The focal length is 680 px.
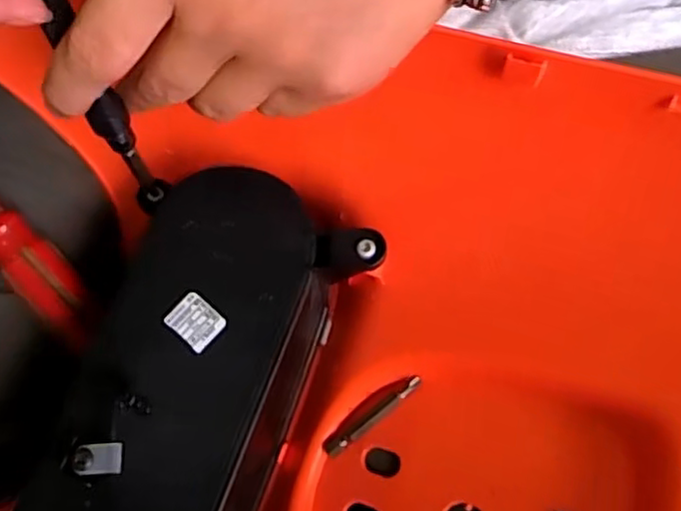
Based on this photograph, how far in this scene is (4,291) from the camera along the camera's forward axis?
0.30 m

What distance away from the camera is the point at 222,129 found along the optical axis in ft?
0.96

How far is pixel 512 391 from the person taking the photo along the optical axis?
0.25 metres

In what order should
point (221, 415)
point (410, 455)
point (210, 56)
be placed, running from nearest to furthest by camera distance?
point (210, 56), point (221, 415), point (410, 455)

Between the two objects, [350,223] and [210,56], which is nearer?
[210,56]

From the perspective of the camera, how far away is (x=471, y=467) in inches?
10.13

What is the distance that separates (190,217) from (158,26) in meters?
0.09

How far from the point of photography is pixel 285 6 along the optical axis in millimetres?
186

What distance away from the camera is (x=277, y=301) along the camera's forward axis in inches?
10.02

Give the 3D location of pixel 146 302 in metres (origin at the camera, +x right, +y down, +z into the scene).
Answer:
(-0.074, 0.018, 0.256)

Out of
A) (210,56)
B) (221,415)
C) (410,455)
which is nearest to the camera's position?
(210,56)

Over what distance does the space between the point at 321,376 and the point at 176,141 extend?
124 millimetres

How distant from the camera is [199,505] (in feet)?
0.76

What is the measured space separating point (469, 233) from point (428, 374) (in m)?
0.06

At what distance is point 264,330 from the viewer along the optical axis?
0.25m

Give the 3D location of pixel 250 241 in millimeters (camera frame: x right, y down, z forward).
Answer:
(-35, -6, 262)

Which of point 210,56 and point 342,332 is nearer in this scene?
point 210,56

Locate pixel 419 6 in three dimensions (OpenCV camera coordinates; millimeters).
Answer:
(22, -70, 191)

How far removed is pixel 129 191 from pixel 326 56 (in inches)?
6.82

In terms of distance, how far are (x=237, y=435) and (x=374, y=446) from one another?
65mm

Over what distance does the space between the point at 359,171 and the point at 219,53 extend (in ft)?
0.29

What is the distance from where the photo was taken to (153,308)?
255 millimetres
